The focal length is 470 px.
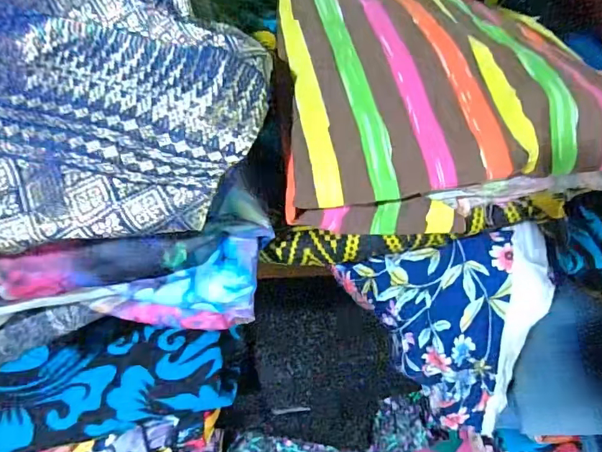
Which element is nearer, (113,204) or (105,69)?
(113,204)

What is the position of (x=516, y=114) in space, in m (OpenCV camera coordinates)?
(0.097, -0.050, 0.201)

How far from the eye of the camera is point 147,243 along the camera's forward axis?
0.207 meters

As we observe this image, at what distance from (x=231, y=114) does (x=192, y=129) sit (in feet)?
0.054

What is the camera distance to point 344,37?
24.5cm

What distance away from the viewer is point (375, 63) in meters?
0.231

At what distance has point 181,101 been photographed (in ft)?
0.636

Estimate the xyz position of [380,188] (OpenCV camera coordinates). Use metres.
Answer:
(0.035, -0.016, 0.200)

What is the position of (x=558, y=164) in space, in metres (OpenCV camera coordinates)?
(0.116, -0.028, 0.199)

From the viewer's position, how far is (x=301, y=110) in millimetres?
225

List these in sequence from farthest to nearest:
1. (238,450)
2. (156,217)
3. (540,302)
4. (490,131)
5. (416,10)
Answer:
(238,450), (416,10), (540,302), (490,131), (156,217)

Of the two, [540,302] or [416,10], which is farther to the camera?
[416,10]

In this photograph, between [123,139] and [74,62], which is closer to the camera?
[123,139]

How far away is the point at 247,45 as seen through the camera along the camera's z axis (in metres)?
0.208

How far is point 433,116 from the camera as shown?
20.8 centimetres

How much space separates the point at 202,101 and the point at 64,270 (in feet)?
0.305

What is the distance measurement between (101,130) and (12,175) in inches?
1.30

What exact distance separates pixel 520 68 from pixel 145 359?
0.942ft

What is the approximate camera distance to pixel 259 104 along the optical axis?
0.205m

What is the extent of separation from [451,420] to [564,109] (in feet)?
0.571

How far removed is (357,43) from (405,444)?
0.329m

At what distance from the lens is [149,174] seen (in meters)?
0.178

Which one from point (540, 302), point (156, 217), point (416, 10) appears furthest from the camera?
point (416, 10)
